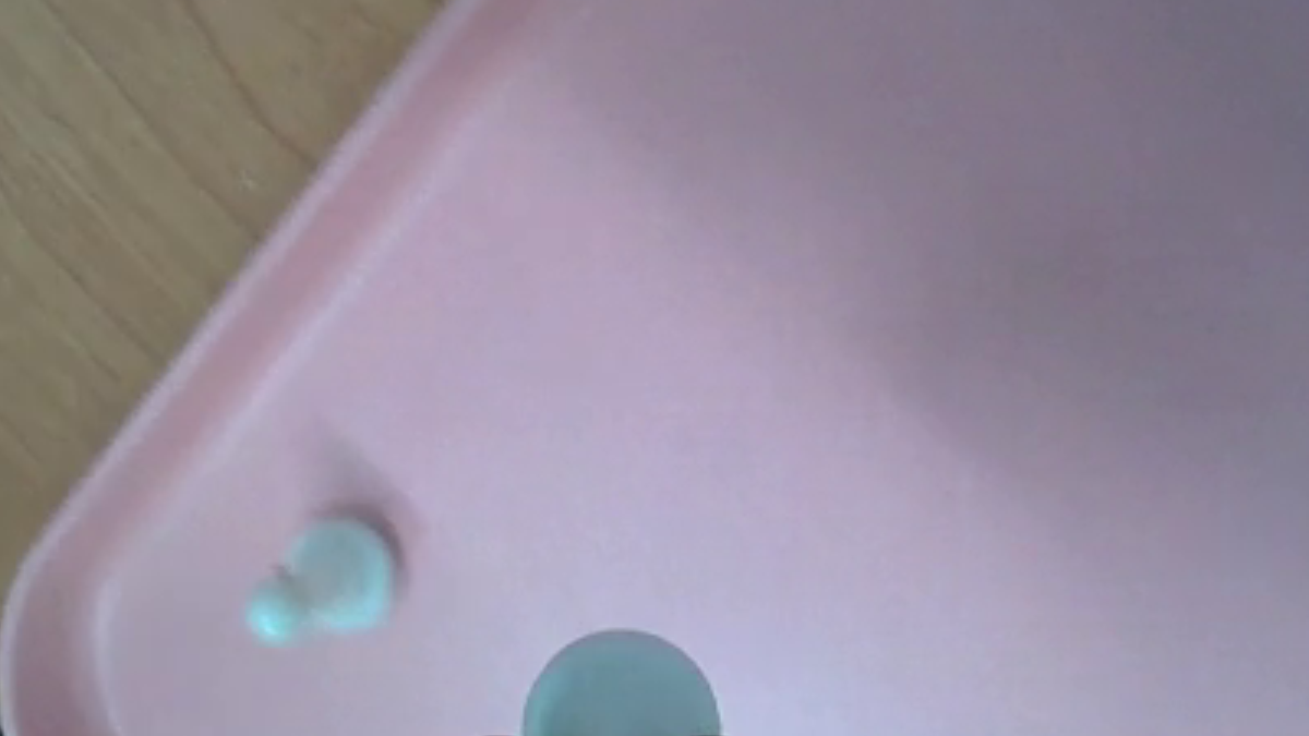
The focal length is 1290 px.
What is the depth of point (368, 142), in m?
0.16
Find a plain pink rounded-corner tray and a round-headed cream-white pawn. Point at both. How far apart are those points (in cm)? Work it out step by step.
Plain pink rounded-corner tray: at (989, 246), depth ~ 15.1 cm
Round-headed cream-white pawn: at (335, 587), depth ~ 17.7 cm
Gap across the image ~ 9.4 cm
Depth gap = 17.7 - 15.1 = 2.6 cm
Straight-line distance = sqrt(gap across the image**2 + depth gap**2) = sqrt(9.4**2 + 2.6**2) = 9.8 cm
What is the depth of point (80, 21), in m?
0.19
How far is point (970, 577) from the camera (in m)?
0.16
